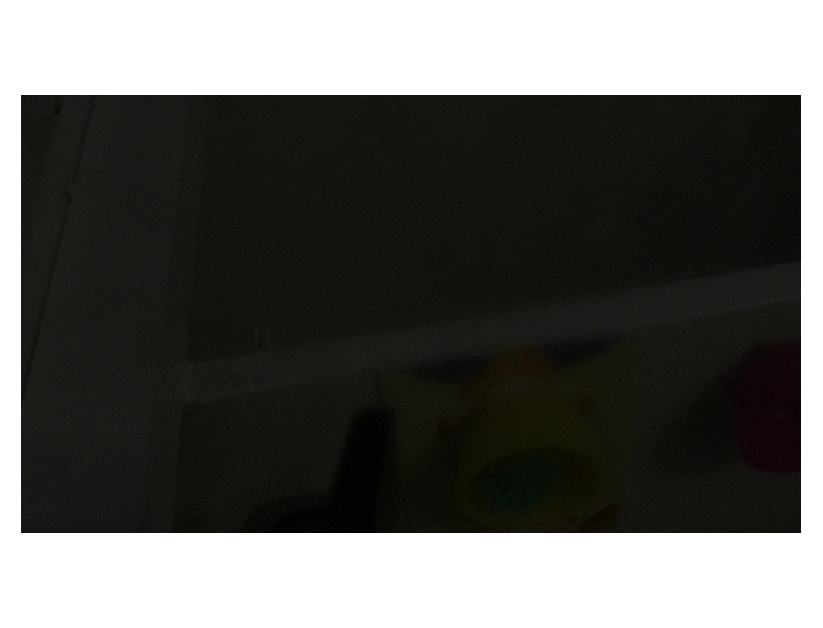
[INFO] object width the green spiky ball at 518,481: 1.5 in.
